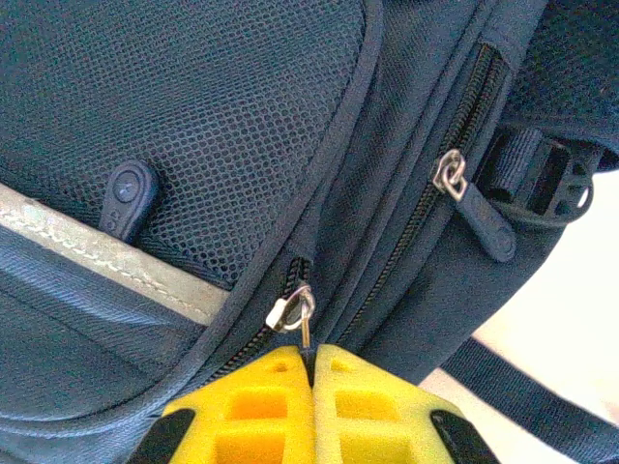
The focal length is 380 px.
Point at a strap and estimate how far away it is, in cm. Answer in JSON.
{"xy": [564, 425], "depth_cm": 17.0}
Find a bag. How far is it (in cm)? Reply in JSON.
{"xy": [362, 150], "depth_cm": 11.1}
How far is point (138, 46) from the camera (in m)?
0.120
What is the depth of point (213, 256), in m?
0.101
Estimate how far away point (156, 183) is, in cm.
10.3
